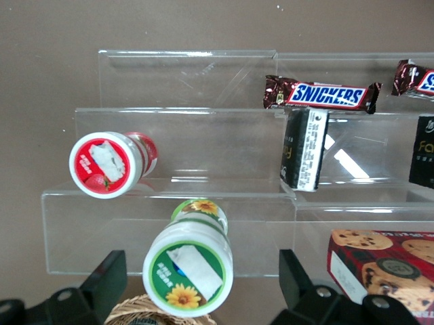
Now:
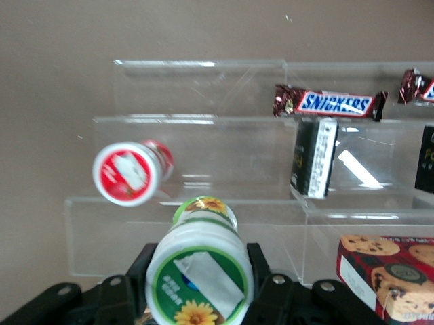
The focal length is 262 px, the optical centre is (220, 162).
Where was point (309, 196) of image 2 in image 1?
[298, 188]
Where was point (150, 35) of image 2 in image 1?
[136, 23]
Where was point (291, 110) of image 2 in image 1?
[282, 101]
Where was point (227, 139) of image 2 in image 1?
[216, 132]
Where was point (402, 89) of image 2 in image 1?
[396, 81]
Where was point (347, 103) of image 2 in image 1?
[339, 95]
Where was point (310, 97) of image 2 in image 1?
[301, 88]
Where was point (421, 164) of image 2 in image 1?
[415, 156]
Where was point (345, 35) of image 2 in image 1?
[338, 25]
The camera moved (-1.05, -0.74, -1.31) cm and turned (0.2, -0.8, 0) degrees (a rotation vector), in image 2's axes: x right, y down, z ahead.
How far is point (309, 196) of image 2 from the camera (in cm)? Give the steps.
Same point in image 1: (298, 188)
Lens distortion: small
Corrected for the turn = (298, 188) rotated by (-0.2, 0.8, 0) degrees = (302, 189)
Shift in x = 302 - 309 = -7 px, too small to triangulate
Estimated depth ≈ 25.1 cm
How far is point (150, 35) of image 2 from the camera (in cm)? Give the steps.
Same point in image 1: (136, 23)
Lens distortion: small
Corrected for the turn = (136, 23) rotated by (-0.2, 0.8, 0) degrees = (140, 25)
Shift in x = 140 - 150 = -10 px
Pixels from centre = 140 - 220 = -80 px
Depth = (focal length * move right - pixels from centre * move ahead) / shift = (262 * (-1.05) - (-80) * (-1.31)) / (-10) = (-275.1 - 104.8) / (-10) = -379.9 / (-10) = 38.0 cm
